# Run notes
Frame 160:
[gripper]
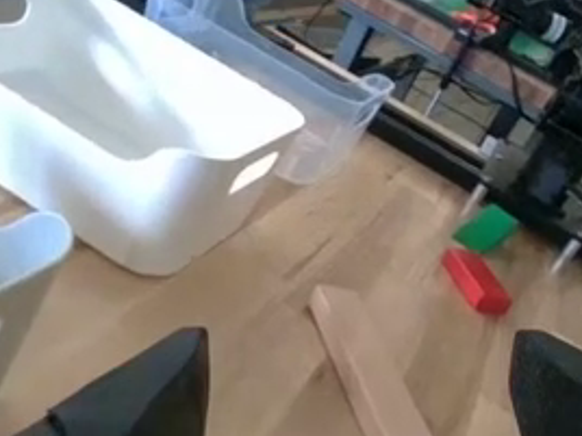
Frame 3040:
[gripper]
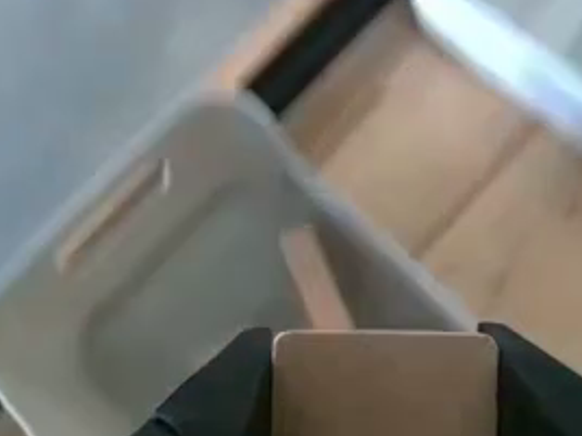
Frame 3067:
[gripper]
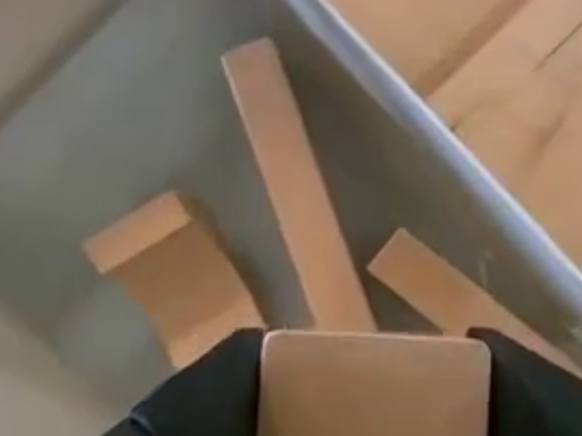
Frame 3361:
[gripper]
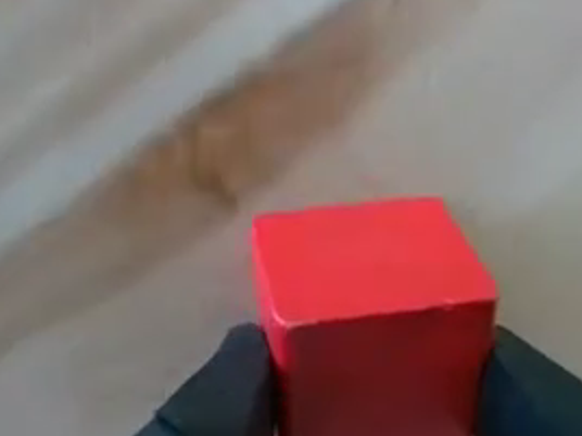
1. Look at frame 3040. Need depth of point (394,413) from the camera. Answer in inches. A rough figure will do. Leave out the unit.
3
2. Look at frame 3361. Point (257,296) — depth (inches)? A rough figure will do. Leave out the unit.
4
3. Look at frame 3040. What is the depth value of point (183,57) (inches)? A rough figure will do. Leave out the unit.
45
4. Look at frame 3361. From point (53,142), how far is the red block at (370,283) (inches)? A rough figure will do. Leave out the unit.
2
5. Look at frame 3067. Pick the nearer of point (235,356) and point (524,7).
point (235,356)
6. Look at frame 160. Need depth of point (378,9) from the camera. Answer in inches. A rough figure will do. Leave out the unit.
69
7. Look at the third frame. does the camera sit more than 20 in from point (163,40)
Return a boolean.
false
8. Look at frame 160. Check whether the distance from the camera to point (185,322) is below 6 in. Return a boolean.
false
